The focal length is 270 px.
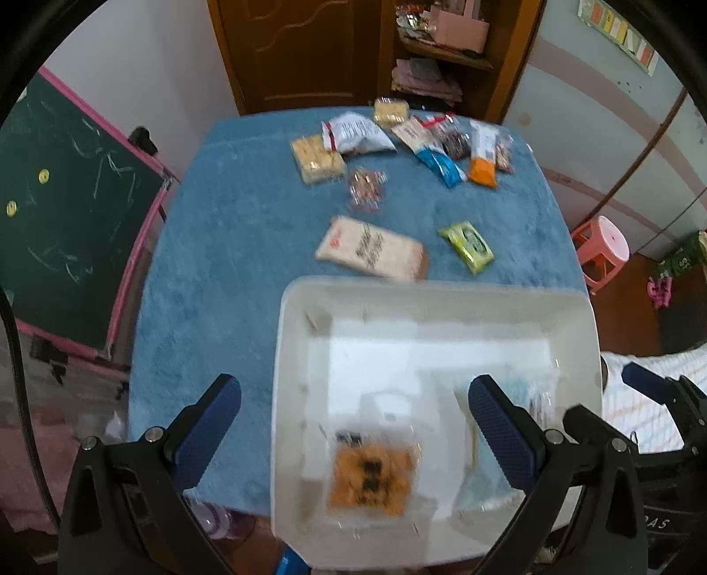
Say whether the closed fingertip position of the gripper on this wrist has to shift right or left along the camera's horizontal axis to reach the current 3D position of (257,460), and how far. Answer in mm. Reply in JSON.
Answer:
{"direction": "left", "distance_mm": 112}

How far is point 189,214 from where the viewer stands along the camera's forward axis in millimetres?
387

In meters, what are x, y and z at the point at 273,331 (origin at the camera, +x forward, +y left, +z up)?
(0.322, 0.095, -0.039)

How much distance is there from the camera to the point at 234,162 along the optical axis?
42.3 centimetres

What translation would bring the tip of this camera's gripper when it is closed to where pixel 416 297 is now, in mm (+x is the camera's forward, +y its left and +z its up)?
(117, -60, 36)

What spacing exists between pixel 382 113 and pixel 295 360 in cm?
45.8

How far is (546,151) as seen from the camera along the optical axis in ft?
2.44

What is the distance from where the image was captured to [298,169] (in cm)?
40.7

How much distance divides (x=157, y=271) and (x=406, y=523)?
1.598ft

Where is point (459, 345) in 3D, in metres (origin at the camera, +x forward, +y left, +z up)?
(0.309, -0.132, -0.056)

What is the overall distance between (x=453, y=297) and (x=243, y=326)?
0.819ft

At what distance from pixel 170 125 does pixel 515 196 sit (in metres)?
1.26

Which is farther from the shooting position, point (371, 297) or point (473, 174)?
point (473, 174)

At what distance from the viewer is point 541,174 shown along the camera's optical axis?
0.41 m

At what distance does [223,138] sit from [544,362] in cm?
68.8

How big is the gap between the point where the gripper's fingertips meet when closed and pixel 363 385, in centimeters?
18.0

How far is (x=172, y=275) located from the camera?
35.0 centimetres

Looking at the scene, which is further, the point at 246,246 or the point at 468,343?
the point at 246,246

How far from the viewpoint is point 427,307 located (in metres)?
0.26

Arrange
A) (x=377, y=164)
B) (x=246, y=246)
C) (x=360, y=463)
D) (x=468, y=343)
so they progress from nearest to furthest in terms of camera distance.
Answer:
(x=360, y=463)
(x=468, y=343)
(x=246, y=246)
(x=377, y=164)

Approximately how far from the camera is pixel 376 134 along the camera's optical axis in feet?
1.26

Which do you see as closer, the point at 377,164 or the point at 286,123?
the point at 377,164

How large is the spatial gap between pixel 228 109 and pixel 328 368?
5.308 ft

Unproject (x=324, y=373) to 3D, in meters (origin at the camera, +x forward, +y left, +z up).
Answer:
(0.304, 0.032, -0.085)

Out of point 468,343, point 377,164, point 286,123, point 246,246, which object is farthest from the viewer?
point 286,123

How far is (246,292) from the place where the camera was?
339 millimetres

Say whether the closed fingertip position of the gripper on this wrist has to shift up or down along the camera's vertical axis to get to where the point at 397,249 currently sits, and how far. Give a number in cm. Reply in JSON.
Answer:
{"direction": "up", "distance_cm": 9.7}
